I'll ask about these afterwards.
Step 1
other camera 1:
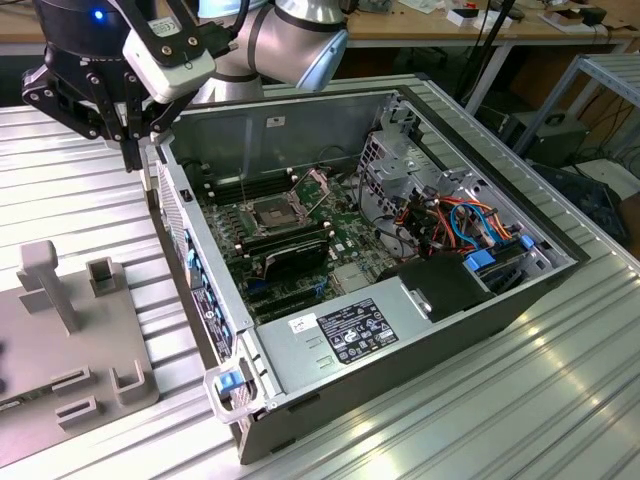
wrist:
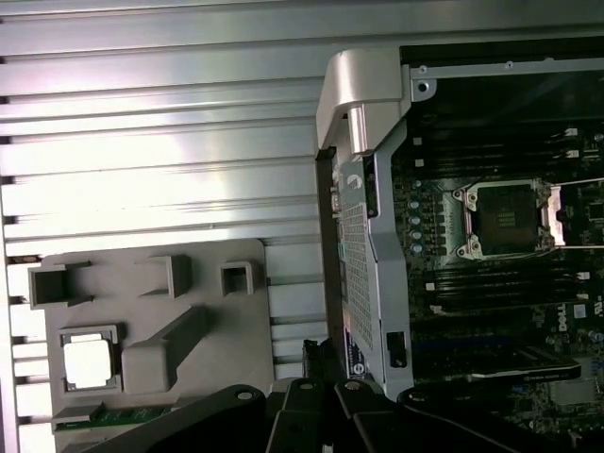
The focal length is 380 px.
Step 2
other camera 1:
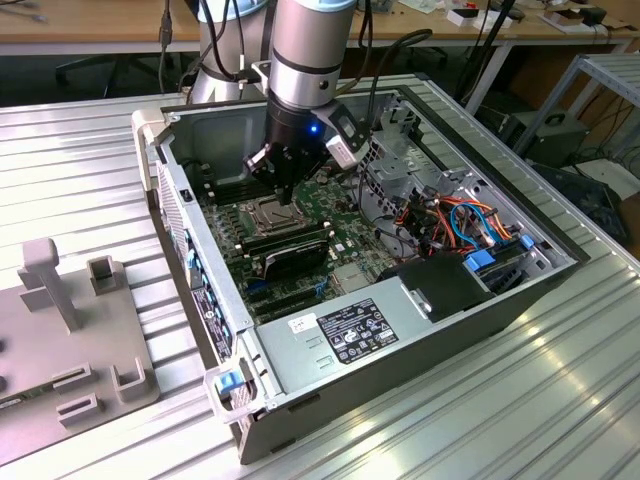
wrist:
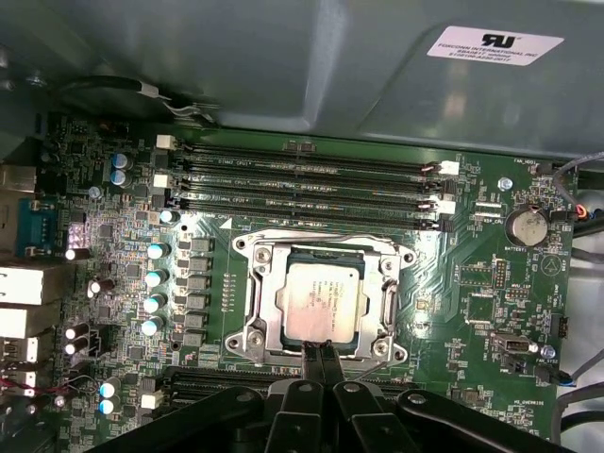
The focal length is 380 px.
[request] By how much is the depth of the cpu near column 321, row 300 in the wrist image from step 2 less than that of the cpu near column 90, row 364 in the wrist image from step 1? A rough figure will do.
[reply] 14 cm
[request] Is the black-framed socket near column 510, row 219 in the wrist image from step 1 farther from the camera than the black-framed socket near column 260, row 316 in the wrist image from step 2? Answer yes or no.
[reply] yes
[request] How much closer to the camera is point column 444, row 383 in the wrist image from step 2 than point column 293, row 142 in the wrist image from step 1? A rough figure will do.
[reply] 16 cm
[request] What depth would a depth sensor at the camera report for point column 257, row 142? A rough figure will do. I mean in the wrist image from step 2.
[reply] ~21 cm
